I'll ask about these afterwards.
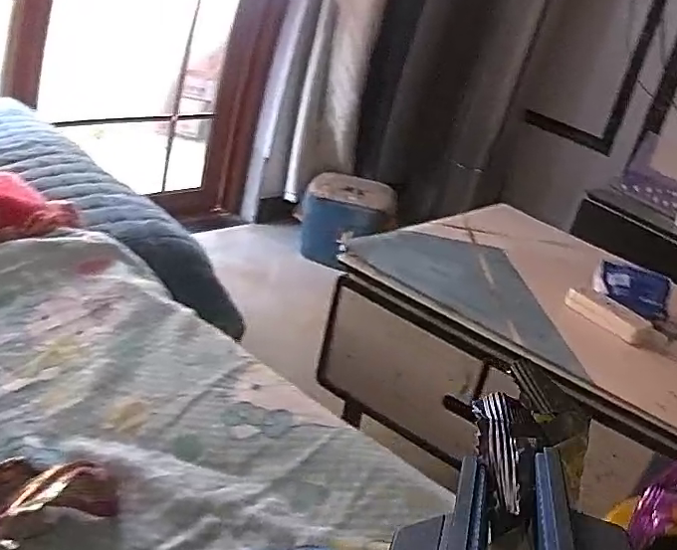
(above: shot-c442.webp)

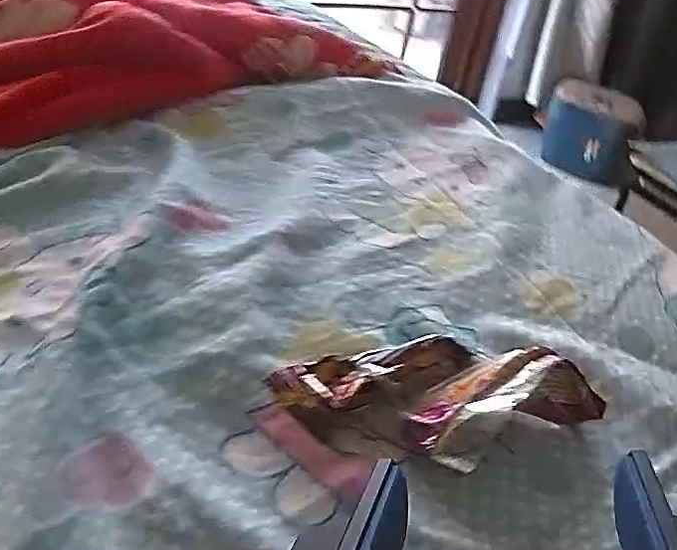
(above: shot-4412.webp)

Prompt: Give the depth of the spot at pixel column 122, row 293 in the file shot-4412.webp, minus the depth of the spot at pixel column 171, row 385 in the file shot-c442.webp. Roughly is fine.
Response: -17 centimeters

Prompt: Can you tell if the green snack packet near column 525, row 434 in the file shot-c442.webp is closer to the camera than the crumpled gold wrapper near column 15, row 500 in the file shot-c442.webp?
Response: yes

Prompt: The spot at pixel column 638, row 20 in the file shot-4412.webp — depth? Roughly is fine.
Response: about 185 centimeters

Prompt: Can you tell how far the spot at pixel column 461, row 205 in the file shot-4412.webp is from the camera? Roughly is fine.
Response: about 34 centimeters

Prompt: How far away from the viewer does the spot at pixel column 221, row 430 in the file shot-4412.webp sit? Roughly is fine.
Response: about 20 centimeters

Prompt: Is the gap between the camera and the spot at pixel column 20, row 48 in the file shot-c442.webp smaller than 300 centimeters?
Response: yes

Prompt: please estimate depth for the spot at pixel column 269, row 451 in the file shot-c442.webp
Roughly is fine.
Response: about 37 centimeters

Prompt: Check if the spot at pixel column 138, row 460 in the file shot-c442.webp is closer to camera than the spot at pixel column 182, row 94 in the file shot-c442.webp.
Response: yes

